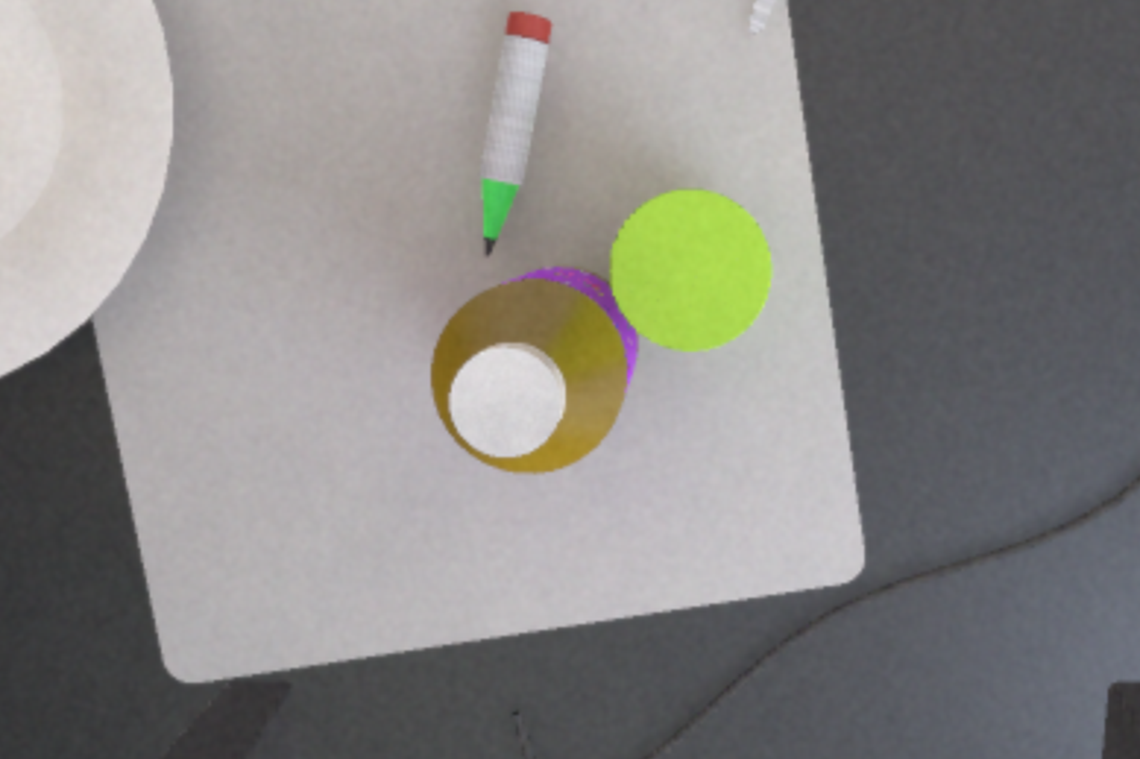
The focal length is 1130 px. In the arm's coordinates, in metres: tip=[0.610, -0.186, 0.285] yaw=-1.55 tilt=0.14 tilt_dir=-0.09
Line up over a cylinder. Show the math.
Cylinder: pixel (690, 271)
Where the gripper would land: (689, 347)
Gap right in the picture ~ 0.000 m
Gap up in the picture ~ 0.035 m
Picture right, in the arm's axes = (cos(yaw), sin(yaw)) = (cos(-1.55), sin(-1.55)) = (0.021, -1.000)
Picture up, in the arm's axes = (-sin(yaw), cos(yaw)) = (1.000, 0.021)
Move = gap right * picture right + gap up * picture up = 0.000 * (0.021, -1.000) + 0.035 * (1.000, 0.021) = (0.035, 0.001) m
New position = tip + move = (0.610, -0.186) + (0.035, 0.001) = (0.645, -0.185) m
Distance to move = sqrt(0.035**2 + 0.001**2) = 0.035 m
Lined up before the move (within 0.02 m)? 0.035 >= 0.02, so no
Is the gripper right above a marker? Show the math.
Marker: pixel (511, 118)
Where the gripper would land: (689, 347)
Gap right in the picture ~ -0.067 m
Gap up in the picture ~ 0.089 m
Picture right, in the arm's axes = (cos(yaw), sin(yaw)) = (cos(-1.55), sin(-1.55)) = (0.021, -1.000)
Picture up, in the arm's axes = (-sin(yaw), cos(yaw)) = (1.000, 0.021)
Move = gap right * picture right + gap up * picture up = -0.067 * (0.021, -1.000) + 0.089 * (1.000, 0.021) = (0.088, 0.069) m
New position = tip + move = (0.610, -0.186) + (0.088, 0.069) = (0.698, -0.117) m
Distance to move = sqrt(0.088**2 + 0.069**2) = 0.112 m
Lined up (within 0.02 m)? 0.112 >= 0.02, so no
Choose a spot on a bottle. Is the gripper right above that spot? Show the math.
Bottle: pixel (523, 379)
Where the gripper would land: (689, 347)
Gap right in the picture ~ -0.046 m
Gap up in the picture ~ 0.010 m (measured parallel to the ground, though from here the point appears below the landing spot)
Picture right, in the arm's axes = (cos(yaw), sin(yaw)) = (cos(-1.55), sin(-1.55)) = (0.021, -1.000)
Picture up, in the arm's axes = (-sin(yaw), cos(yaw)) = (1.000, 0.021)
Move = gap right * picture right + gap up * picture up = -0.046 * (0.021, -1.000) + 0.010 * (1.000, 0.021) = (0.009, 0.046) m
New position = tip + move = (0.610, -0.186) + (0.009, 0.046) = (0.619, -0.140) m
Distance to move = sqrt(0.009**2 + 0.046**2) = 0.047 m
Lined up (within 0.02 m)? 0.047 >= 0.02, so no
